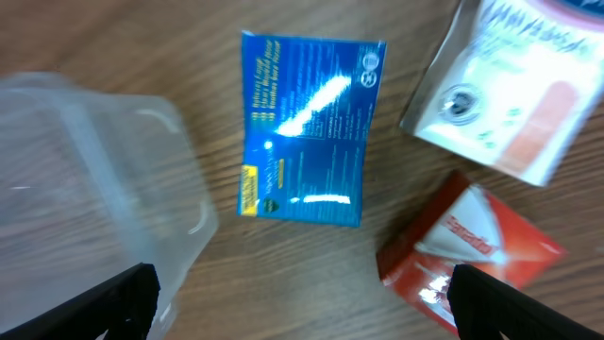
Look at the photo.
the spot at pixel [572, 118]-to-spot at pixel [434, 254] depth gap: 38 mm
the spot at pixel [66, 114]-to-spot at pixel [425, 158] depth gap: 84 mm
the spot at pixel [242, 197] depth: 198 mm
